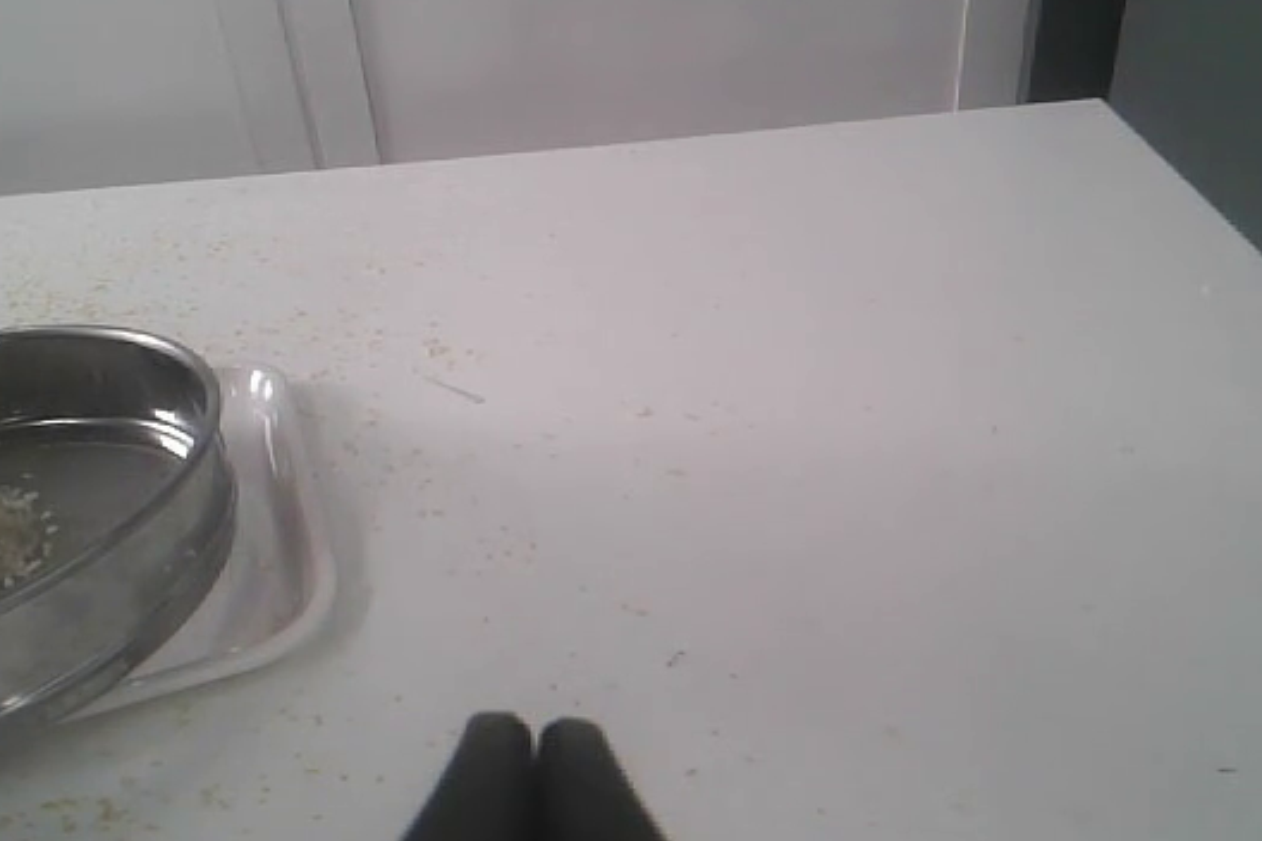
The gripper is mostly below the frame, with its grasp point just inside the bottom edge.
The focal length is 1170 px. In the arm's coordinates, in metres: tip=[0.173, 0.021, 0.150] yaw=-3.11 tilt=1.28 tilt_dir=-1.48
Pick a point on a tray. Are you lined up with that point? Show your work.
Tray: at (268, 600)
Going straight down, the gripper lands: below the image
Gap right in the image: about -0.111 m
Gap up in the image: about 0.216 m
Image right, in the arm's axes = (cos(yaw), sin(yaw)) = (cos(-3.11), sin(-3.11)) = (-1.000, -0.032)
Image up, in the arm's axes = (-sin(yaw), cos(yaw)) = (0.032, -1.000)
Move = gap right * image right + gap up * image up = -0.111 * (-1.000, -0.032) + 0.216 * (0.032, -1.000) = (0.118, -0.212) m
New position = tip + move = (0.173, 0.021) + (0.118, -0.212) = (0.291, -0.191) m
Distance to move = sqrt(0.118^2 + (-0.212)^2) = 0.243 m
Lined up (within 0.02 m)? 0.243 >= 0.02, so no
